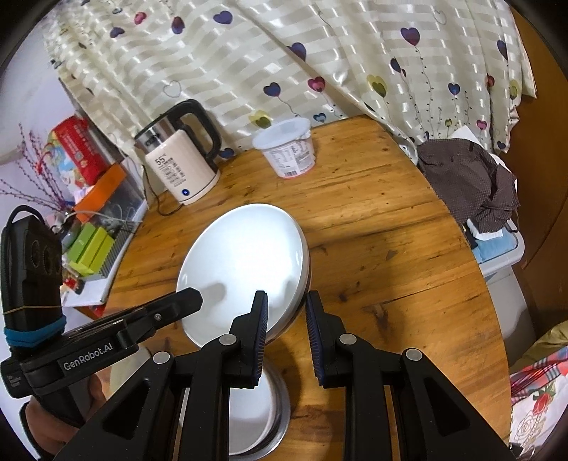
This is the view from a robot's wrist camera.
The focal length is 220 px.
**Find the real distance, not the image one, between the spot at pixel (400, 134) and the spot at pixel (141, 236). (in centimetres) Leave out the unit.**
80.0

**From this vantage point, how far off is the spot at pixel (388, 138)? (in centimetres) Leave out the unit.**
39.0

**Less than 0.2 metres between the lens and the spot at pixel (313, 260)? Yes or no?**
No.

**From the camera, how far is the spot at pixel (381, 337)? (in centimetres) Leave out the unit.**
18.9

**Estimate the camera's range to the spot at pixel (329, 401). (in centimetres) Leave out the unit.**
16.8

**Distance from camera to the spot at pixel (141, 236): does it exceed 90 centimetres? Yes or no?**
No.

